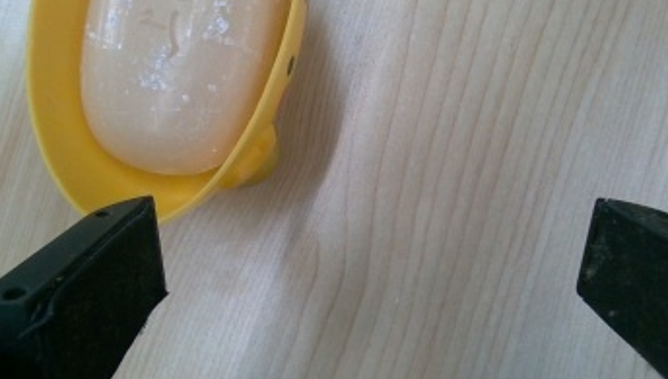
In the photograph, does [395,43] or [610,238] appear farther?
[395,43]

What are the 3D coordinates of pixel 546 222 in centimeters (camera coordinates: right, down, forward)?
(7.6, 1.2, 15.1)

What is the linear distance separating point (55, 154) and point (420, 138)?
117 mm

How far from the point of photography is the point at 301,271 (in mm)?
157

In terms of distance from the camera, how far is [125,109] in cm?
12.1

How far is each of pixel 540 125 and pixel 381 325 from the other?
0.305 ft

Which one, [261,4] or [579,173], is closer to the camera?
[261,4]

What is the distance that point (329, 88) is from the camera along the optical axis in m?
0.16

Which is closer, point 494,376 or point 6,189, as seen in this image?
point 494,376

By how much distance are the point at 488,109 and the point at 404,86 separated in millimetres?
32

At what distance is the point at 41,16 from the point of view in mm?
117

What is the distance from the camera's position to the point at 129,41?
12.1cm

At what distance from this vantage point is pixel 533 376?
0.15 m

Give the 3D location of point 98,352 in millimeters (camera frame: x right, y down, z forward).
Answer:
(-39, 27, 68)

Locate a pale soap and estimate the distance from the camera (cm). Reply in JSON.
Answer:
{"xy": [177, 63], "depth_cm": 11.9}

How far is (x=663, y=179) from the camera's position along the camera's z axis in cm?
14.9

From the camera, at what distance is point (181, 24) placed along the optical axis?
12.0 cm
